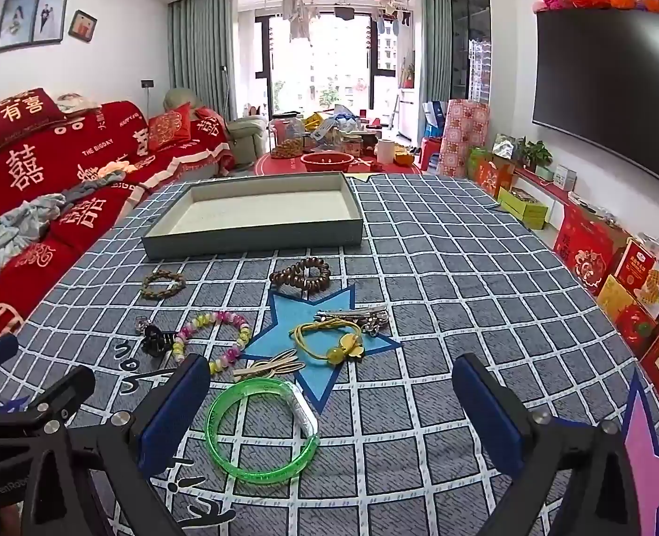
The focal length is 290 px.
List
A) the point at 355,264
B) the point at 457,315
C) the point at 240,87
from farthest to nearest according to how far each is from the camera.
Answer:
1. the point at 240,87
2. the point at 355,264
3. the point at 457,315

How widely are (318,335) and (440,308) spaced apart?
119 millimetres

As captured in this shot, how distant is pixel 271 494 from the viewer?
0.127m

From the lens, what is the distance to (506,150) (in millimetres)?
2155

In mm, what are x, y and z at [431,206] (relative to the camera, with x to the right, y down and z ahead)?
(176, -107, 469)

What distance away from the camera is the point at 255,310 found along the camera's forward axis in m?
0.263

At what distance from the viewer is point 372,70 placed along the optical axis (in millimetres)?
3936

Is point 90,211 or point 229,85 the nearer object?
point 90,211

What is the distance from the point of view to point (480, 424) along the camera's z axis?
0.074m

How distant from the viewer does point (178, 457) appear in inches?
5.47

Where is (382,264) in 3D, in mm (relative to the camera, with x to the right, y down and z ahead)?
(59, -4, 323)

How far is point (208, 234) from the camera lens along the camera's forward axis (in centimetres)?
32.7

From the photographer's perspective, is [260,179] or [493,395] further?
[260,179]

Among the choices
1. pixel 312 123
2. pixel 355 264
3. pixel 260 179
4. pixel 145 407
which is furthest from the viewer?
pixel 312 123

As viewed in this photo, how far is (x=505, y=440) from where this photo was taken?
5.8 centimetres

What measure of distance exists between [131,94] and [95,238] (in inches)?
85.99

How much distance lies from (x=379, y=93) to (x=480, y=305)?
4988 mm

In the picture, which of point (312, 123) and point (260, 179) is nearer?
point (260, 179)

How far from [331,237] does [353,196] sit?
0.101 metres

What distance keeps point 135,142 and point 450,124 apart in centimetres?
268.7

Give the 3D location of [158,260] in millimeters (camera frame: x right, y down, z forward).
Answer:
(-230, -12, 339)

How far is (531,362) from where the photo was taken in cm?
19.6

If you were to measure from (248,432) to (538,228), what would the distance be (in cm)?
216.1
